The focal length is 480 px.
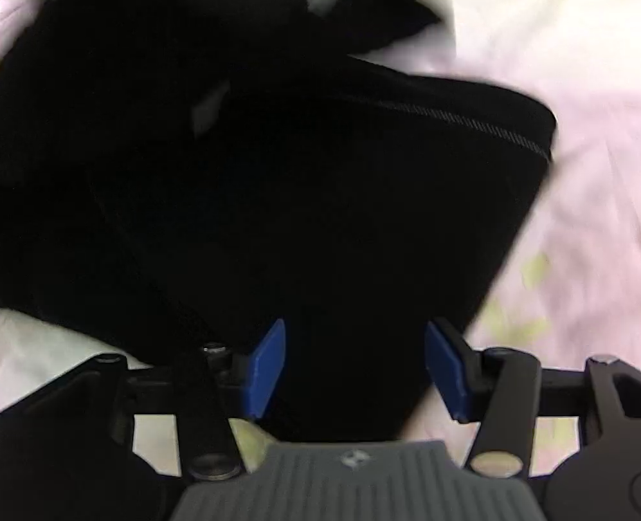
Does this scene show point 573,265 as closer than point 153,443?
No

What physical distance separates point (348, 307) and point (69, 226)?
0.175m

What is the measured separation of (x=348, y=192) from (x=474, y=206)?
0.065 metres

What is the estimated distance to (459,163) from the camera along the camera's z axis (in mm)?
250

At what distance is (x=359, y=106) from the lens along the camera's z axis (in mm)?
279

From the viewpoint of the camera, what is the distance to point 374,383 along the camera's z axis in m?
0.195

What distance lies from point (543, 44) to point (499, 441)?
334mm

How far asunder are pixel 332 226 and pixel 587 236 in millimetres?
131

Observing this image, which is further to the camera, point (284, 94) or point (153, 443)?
point (284, 94)

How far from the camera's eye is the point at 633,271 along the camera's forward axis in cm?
20.1

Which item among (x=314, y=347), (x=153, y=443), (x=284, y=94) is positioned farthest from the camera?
(x=284, y=94)

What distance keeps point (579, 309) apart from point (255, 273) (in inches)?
5.91

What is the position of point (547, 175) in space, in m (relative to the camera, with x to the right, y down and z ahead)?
(0.125, -0.045, 0.243)

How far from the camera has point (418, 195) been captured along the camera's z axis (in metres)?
0.244

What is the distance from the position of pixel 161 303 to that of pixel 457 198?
0.154 meters

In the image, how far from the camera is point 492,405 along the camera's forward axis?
75mm

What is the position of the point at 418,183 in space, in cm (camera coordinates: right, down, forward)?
(5.1, -4.0, 24.7)

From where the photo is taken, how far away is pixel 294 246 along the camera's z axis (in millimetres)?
236

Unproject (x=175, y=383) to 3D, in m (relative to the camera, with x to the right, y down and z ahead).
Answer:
(-0.028, 0.024, 0.087)

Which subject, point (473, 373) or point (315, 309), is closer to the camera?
point (473, 373)

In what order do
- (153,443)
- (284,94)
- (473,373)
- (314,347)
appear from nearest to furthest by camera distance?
1. (473,373)
2. (153,443)
3. (314,347)
4. (284,94)

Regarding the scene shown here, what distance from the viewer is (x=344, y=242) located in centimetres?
23.6

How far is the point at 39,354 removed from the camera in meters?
0.236
